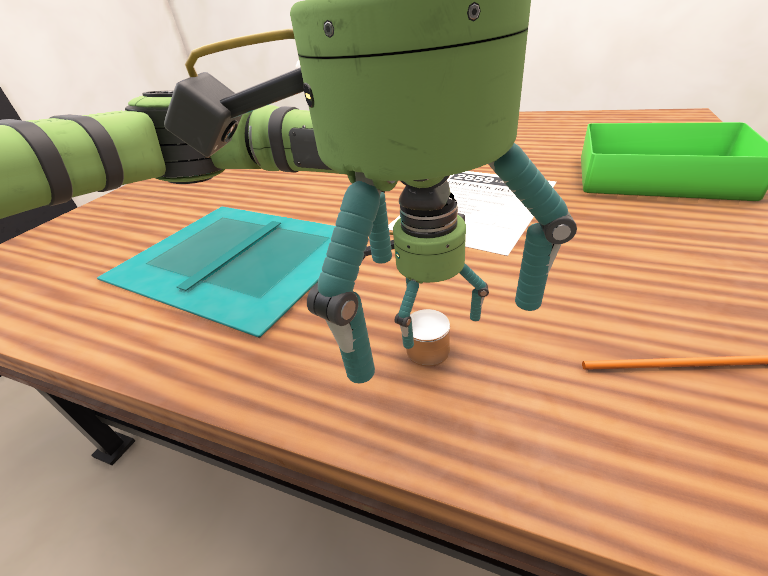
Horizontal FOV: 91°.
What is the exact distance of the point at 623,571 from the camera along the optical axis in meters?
0.36

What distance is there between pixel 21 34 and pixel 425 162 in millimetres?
2502

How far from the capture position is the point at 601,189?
93.6 centimetres

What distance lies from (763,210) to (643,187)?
0.23 meters

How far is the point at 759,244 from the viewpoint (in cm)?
71.8

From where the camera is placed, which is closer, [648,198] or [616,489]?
[616,489]

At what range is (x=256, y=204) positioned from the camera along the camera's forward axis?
111.6 centimetres

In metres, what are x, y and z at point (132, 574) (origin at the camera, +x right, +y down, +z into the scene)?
(-0.703, 0.801, 1.058)

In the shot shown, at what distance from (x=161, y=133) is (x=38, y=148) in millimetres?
113

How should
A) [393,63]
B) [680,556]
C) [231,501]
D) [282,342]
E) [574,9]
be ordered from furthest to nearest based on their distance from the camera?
[574,9] > [231,501] > [282,342] > [680,556] > [393,63]

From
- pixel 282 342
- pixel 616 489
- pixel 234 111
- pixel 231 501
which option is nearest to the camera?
pixel 234 111

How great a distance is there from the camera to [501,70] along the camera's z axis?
0.390 feet

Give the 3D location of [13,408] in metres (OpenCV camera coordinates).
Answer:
(-1.554, 0.506, 1.589)

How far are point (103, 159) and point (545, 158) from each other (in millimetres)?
1159

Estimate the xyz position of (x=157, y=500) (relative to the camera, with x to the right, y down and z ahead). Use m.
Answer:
(-0.728, 0.683, 1.217)

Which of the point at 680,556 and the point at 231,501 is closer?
the point at 680,556

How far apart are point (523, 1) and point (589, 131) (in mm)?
1101

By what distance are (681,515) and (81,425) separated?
1558 mm

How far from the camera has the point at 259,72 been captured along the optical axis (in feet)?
7.71

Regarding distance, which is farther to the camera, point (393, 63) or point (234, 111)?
point (234, 111)

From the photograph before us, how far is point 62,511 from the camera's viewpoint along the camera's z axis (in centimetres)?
122.0

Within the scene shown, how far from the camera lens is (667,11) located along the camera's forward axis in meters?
1.56

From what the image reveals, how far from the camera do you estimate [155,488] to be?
1.25 m
